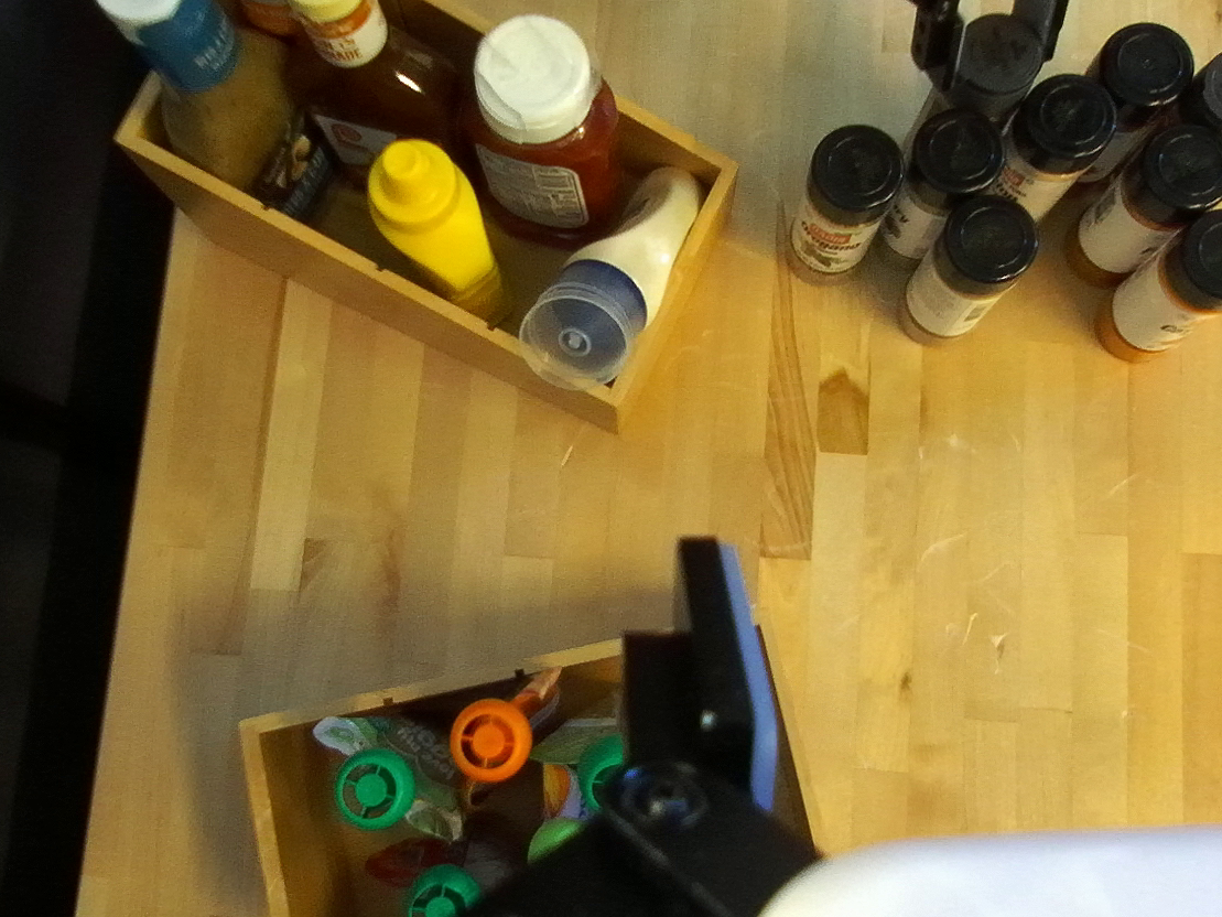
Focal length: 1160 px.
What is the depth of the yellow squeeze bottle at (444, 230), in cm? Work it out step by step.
True size ≈ 4.0 cm
Endpoints: (411, 257), (477, 204)
Size in pixels = √((477 − 411)² + (257 − 204)²) = 85 px
Depth = focal length × true size / size in pixels = 1160 × 4.0 / 85 = 54.6 cm
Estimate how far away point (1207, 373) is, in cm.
63.7
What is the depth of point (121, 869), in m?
0.63
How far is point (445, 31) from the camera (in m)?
0.59
